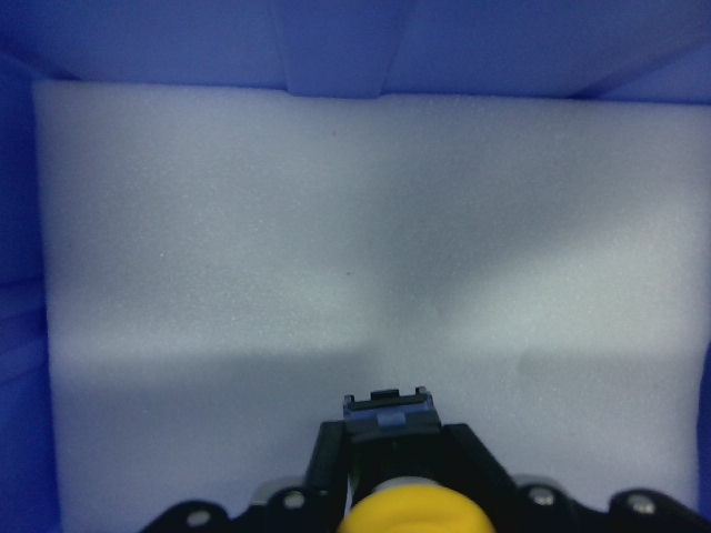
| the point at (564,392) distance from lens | 0.207 m |
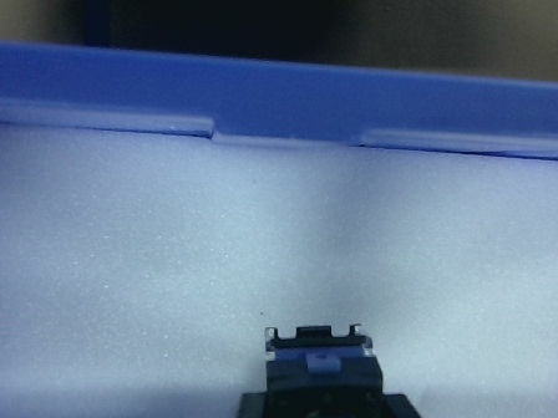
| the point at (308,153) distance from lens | 0.225 m |
